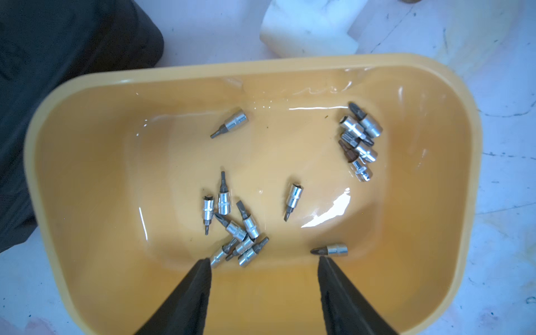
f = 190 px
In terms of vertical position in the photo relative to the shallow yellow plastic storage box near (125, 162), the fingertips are further down.
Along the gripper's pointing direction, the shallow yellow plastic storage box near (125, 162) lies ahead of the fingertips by 7.6 centimetres.
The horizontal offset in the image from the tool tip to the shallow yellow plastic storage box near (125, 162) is 11.4 centimetres left.
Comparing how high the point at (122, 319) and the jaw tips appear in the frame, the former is lower.
